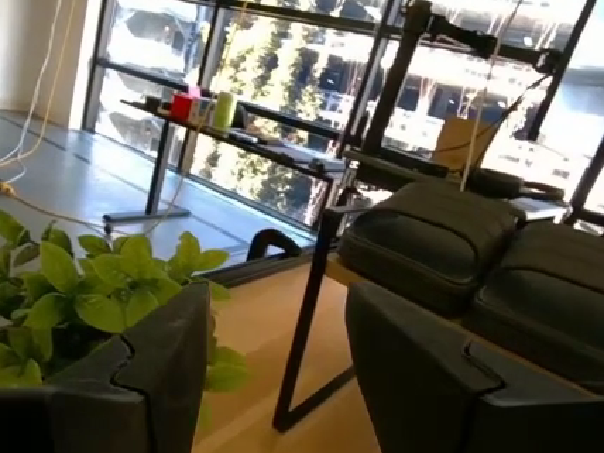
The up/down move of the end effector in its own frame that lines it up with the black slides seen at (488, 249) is 5.7 cm down.
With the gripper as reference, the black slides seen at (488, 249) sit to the right.
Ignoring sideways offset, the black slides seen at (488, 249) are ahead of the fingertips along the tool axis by 16.8 cm.
